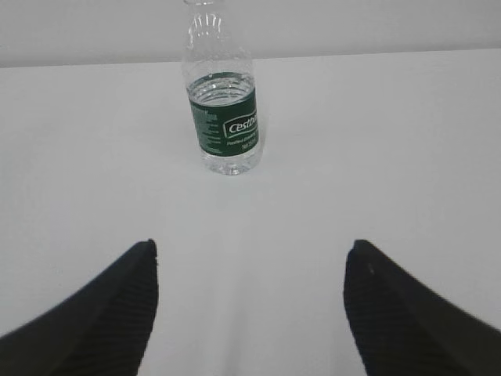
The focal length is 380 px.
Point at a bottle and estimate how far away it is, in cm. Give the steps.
Pixel: (216, 66)
Opposite edges: (187, 90), (253, 82)
Apparent size = √((253 - 187)² + (90 - 82)²) = 66 px
Physical size ≈ 5.6 cm
Depth = focal length · physical size / apparent size = 380 · 5.6 / 66 = 32.2 cm
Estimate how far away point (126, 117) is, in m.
0.47
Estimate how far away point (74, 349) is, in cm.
6.7
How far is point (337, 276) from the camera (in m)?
0.28
